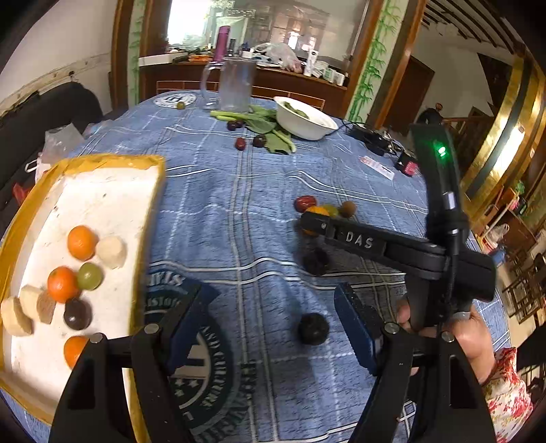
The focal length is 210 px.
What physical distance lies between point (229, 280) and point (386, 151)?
528 mm

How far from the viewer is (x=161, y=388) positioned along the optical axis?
0.043 meters

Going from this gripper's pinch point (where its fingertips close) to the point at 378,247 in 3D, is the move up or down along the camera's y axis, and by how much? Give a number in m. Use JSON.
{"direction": "up", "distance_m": 0.025}

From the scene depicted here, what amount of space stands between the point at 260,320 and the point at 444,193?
0.159 metres

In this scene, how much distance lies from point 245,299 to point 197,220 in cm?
9.8

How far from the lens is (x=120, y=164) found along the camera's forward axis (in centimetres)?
21.2

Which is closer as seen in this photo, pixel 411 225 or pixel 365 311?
pixel 365 311

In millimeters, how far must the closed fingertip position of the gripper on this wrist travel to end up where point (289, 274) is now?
57

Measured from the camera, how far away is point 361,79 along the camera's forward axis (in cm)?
94.9

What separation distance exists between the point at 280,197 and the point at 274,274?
0.339 ft

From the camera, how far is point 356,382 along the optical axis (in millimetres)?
131

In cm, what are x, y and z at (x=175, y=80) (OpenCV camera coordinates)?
(-53.1, -82.1, 85.2)

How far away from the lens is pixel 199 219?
0.692ft

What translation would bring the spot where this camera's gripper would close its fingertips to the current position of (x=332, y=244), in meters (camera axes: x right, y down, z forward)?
(0.040, -0.025, 0.003)

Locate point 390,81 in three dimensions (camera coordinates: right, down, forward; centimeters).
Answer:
(70.1, -87.5, 85.4)

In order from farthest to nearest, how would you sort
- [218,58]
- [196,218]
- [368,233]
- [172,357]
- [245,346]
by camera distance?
[218,58], [196,218], [245,346], [368,233], [172,357]

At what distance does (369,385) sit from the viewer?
129 millimetres

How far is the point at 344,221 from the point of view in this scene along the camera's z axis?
128mm

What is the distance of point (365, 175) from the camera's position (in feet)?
1.217

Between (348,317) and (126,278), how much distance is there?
17.8 centimetres

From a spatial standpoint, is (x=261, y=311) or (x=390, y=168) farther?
(x=390, y=168)

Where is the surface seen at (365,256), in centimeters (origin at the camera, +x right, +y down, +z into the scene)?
(5.5, 1.6, 11.3)

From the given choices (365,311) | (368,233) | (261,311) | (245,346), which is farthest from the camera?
(261,311)

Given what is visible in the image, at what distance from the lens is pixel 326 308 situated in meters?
0.175

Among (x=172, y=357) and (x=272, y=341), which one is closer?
(x=172, y=357)

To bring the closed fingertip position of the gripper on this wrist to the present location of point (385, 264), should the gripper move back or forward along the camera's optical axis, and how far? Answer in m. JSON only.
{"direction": "back", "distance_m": 0.027}

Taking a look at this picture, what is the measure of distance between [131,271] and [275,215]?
6.50 inches
